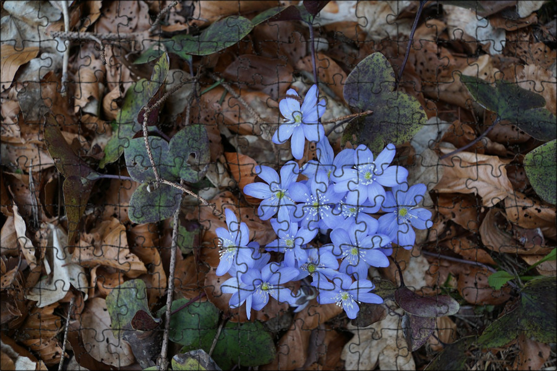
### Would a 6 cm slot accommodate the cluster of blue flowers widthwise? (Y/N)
N

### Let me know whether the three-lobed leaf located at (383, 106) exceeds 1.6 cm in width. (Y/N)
Y

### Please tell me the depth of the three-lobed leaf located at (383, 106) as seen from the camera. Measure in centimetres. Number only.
27.9

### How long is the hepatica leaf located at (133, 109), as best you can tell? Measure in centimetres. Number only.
5.8

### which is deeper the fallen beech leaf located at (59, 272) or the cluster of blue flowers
fallen beech leaf

